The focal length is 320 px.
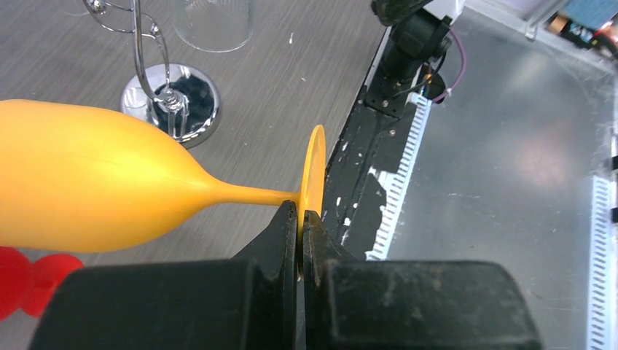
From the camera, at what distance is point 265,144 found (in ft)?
1.624

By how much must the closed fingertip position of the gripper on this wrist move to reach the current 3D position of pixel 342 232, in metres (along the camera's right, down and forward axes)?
(0.054, 0.066, 0.319)

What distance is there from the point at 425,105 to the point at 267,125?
29.2 cm

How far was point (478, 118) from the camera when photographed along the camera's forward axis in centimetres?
58.5

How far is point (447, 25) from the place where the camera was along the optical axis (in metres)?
0.434

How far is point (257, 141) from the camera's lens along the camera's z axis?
49.5 cm

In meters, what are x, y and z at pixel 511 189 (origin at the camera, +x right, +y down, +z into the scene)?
(0.354, 0.023, 0.545)

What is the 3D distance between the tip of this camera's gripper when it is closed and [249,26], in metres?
0.192

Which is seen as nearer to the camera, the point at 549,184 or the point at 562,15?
the point at 549,184

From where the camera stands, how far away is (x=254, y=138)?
1.626 feet

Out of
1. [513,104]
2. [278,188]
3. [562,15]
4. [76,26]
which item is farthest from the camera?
[562,15]

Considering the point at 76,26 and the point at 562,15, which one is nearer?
the point at 76,26

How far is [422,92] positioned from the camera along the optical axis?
1.911 feet

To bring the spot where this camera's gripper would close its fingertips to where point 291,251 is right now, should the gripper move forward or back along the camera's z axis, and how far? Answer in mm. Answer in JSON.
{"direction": "back", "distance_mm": 57}

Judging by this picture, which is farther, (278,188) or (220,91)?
(220,91)

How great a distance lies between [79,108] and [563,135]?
29.99 inches

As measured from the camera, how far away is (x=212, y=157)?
473 mm

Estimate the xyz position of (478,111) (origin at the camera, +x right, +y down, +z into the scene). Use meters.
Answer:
(0.320, -0.122, 0.592)

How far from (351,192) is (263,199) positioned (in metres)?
0.350

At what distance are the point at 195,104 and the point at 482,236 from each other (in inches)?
19.58

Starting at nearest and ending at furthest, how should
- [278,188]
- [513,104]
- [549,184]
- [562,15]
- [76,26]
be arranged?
1. [278,188]
2. [76,26]
3. [549,184]
4. [513,104]
5. [562,15]

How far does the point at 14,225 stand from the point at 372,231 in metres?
0.411

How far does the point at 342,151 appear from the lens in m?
0.514

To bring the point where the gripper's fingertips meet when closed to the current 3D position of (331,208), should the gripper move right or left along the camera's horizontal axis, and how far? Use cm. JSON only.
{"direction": "right", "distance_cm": 3.8}

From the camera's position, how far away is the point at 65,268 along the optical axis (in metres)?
0.389

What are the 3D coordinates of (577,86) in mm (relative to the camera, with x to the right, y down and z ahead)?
(569, -189, 660)
